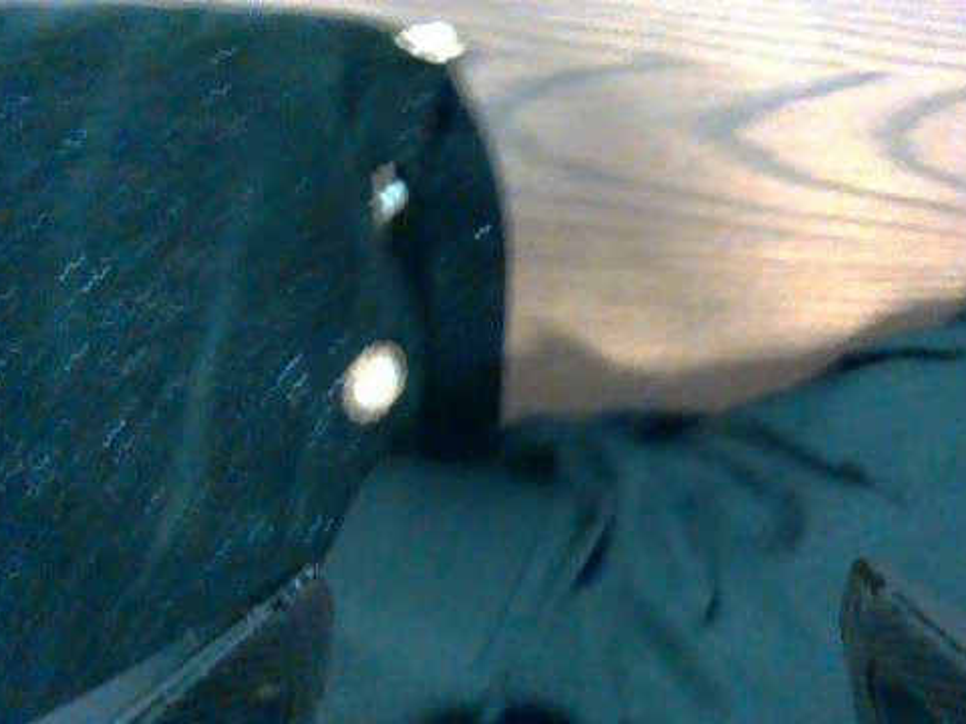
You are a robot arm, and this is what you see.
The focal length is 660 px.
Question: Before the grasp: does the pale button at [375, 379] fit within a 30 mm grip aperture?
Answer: Yes.

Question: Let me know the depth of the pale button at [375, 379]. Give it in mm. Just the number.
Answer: 223

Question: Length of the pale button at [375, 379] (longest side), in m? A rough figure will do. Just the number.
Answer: 0.03

